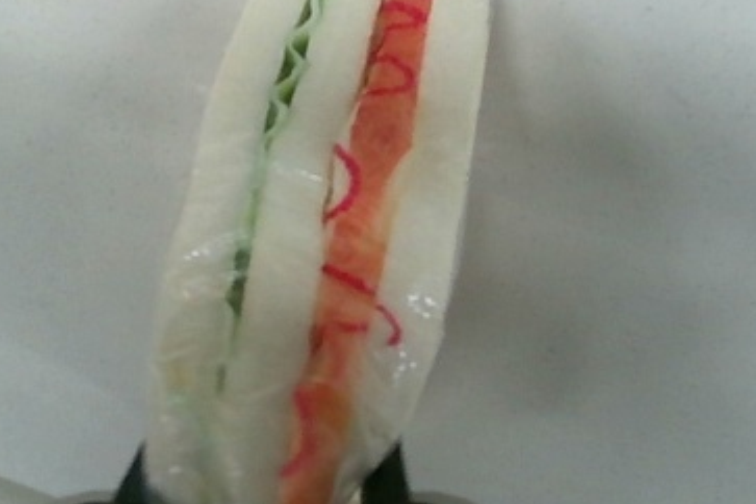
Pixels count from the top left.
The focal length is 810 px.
sideways offset the sandwich at column 323, row 290 vs gripper
Answer in millimetres. A rough figure will do. Reply in plain English.
Answer:
10 mm to the right, more or less.
Give me the depth of the sandwich at column 323, row 290. Answer in millimetres. A rough figure will do. Reply in plain English.
Answer:
Close to 130 mm.
